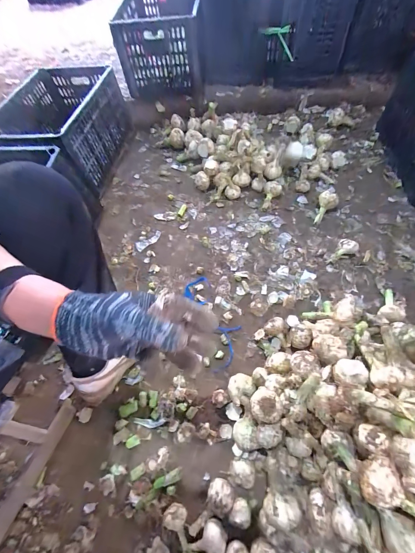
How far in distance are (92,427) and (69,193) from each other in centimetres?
49.2

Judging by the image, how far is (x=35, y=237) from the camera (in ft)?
1.298

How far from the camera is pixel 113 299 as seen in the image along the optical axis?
240mm

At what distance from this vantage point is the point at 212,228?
77.2 centimetres

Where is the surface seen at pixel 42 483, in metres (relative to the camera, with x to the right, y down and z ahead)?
(-0.336, 0.424, 0.500)

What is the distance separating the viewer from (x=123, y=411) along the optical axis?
21.12 inches

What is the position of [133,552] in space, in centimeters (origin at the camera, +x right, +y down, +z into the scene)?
(-13.3, 50.0, 43.6)

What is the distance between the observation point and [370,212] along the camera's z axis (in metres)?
0.758

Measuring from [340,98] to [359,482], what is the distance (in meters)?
1.186

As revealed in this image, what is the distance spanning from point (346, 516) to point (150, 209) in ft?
2.675

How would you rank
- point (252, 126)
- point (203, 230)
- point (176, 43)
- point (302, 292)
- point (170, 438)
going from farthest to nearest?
1. point (252, 126)
2. point (176, 43)
3. point (203, 230)
4. point (302, 292)
5. point (170, 438)

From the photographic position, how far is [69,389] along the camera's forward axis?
1.911 ft

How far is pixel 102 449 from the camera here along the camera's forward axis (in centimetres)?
52.0

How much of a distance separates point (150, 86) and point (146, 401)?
111.2 centimetres

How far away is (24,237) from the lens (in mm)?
394

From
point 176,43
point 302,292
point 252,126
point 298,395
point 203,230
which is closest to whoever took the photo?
point 298,395

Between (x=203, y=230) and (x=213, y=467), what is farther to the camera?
(x=203, y=230)

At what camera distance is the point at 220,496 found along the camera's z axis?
0.426 m

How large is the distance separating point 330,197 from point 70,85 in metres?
1.030

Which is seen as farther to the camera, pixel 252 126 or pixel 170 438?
pixel 252 126

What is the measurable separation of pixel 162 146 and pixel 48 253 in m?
0.770

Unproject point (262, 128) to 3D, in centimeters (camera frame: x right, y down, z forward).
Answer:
(22.9, -61.3, 102.7)
